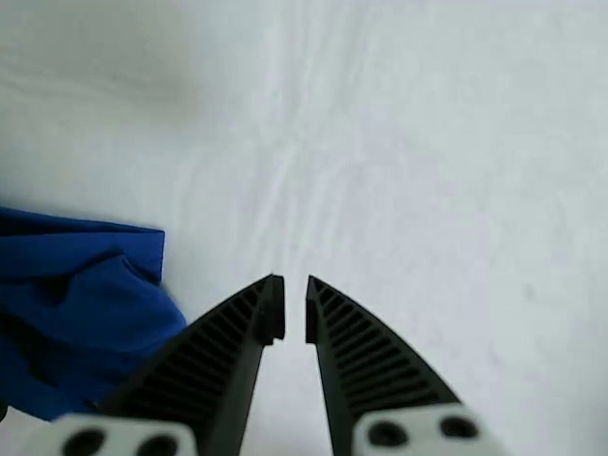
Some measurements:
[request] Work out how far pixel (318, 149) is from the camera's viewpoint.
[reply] roughly 17.3cm
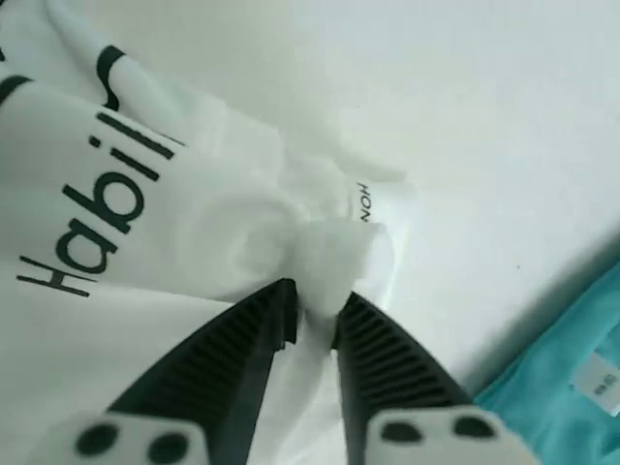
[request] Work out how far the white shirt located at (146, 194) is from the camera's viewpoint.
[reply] roughly 12.2cm
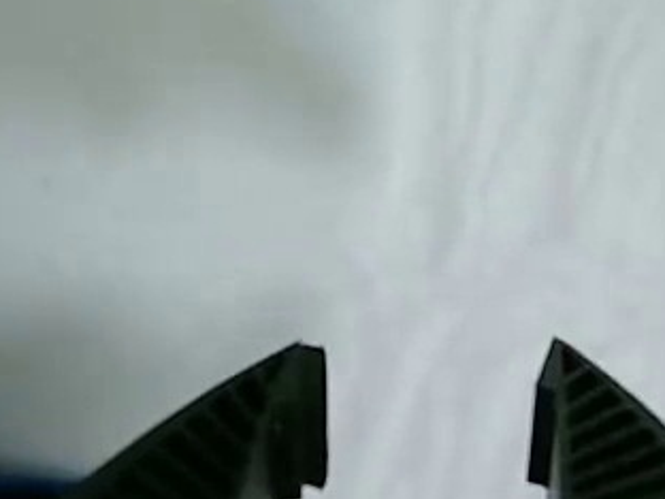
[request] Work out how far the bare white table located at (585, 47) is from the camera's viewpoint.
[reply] roughly 14.8cm
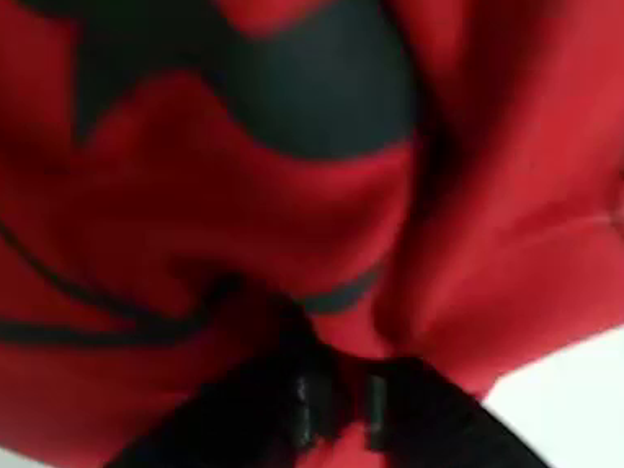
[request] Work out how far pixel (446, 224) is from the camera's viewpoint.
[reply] roughly 11.9cm
